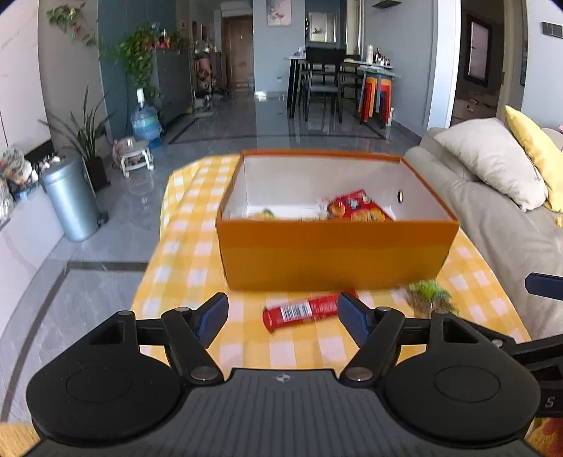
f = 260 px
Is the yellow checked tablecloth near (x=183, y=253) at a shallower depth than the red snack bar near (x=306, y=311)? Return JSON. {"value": false}
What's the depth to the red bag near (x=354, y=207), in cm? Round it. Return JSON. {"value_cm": 42}
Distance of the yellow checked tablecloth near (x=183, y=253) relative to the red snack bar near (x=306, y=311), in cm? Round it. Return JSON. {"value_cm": 22}
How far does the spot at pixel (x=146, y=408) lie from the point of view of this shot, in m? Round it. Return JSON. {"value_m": 0.04}
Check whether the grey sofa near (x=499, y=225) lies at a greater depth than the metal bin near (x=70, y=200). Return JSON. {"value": false}
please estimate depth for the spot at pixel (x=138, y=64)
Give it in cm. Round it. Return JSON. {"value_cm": 185}
